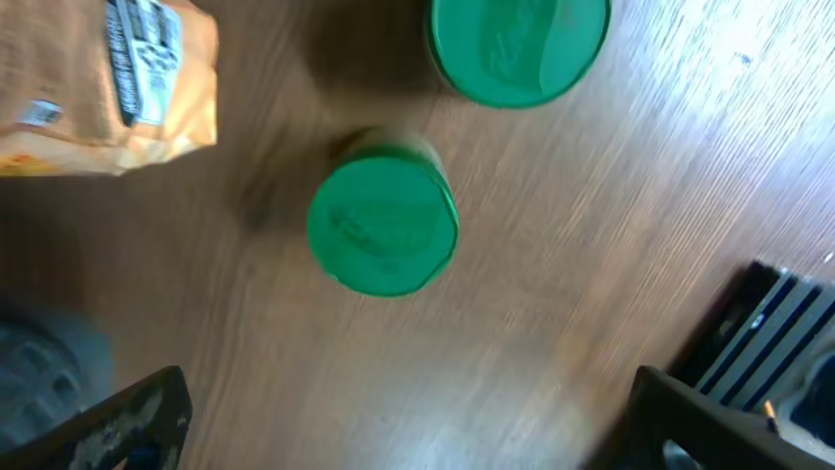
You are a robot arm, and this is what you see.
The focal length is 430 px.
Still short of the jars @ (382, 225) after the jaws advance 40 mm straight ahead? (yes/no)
yes

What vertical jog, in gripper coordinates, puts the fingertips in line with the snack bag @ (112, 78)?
up 58 mm

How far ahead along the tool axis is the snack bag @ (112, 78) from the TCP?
103 mm

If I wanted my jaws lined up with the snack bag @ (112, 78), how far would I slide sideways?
left 119 mm

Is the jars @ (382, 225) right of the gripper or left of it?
left

